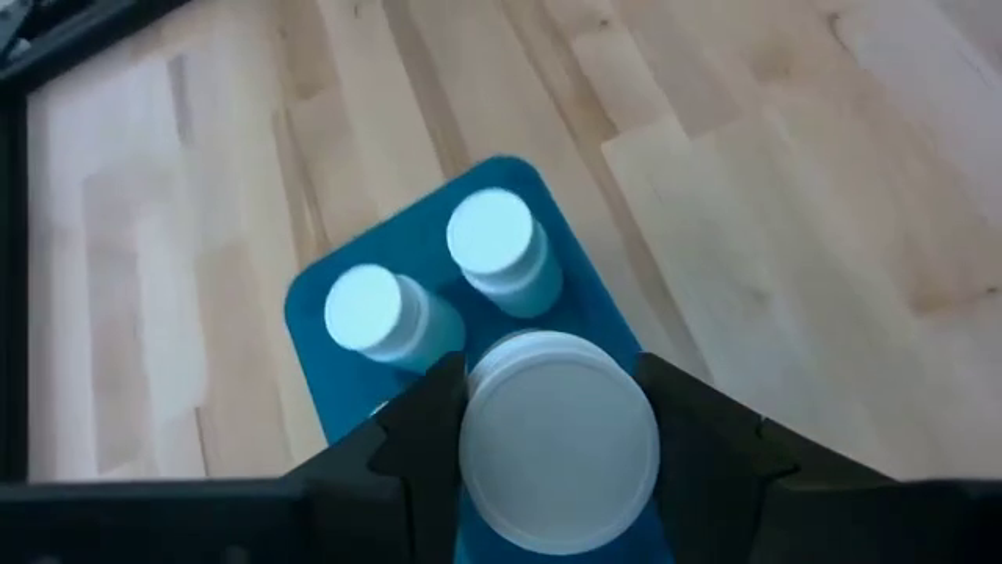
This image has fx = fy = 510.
Width of the round cap @ [489, 232] please. (in centimeters)
3.5 centimetres
Quick one: depth of the round cap @ [489, 232] (centimeters)?
19.7 centimetres
Depth reading at the white bottle cap @ [558, 436] (centimeters)?
8.5 centimetres
Kindly provide the distance between the round cap @ [489, 232] and the white bottle cap @ [558, 436]. (in centimeters)
12.3 centimetres
